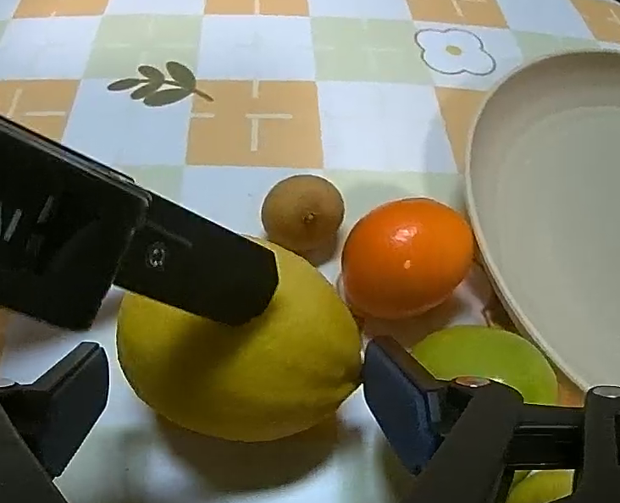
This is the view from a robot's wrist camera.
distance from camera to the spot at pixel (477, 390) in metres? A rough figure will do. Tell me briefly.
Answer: Estimated at 0.10 m.
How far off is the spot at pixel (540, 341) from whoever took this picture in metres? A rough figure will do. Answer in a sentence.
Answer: The depth is 0.18 m.
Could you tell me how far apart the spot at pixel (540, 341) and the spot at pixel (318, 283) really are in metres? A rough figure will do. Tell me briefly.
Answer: 0.08 m
